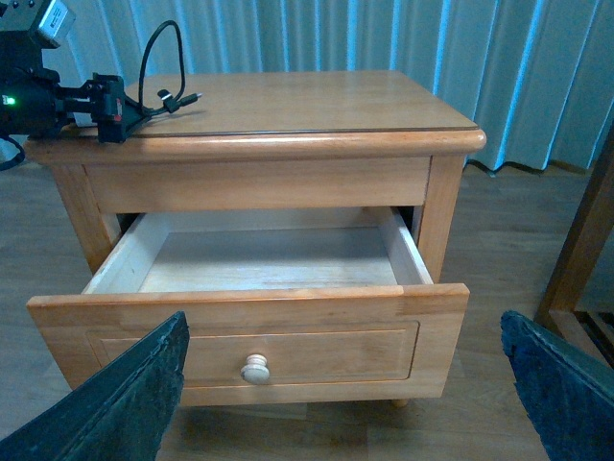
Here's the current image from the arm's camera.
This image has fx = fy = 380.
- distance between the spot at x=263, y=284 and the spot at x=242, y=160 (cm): 16.8
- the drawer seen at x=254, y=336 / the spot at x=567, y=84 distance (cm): 154.5
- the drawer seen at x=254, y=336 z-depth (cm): 33.2
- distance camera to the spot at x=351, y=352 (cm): 34.7
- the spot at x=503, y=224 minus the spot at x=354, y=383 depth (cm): 83.7
